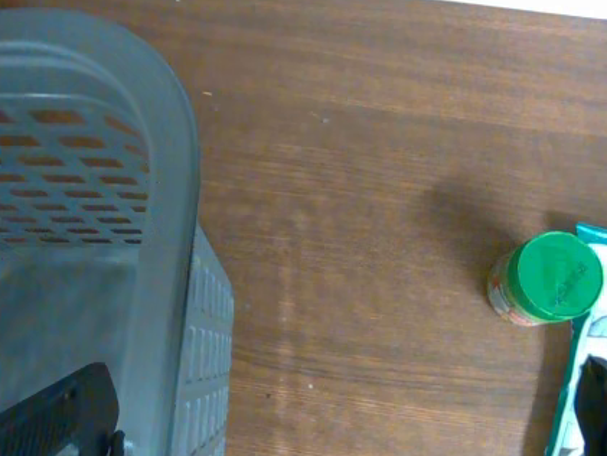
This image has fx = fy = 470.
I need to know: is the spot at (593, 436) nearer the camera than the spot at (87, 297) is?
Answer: yep
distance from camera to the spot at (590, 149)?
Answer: Depth: 44.9 centimetres.
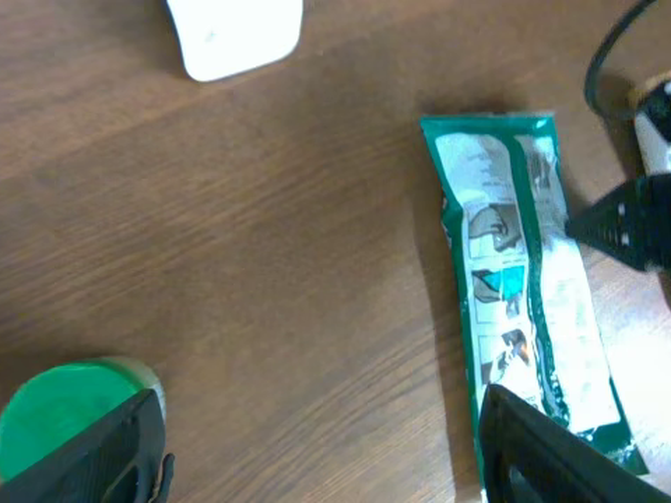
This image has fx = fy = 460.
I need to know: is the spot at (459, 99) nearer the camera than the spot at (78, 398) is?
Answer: nope
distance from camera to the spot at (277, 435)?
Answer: Depth: 31.0 centimetres.
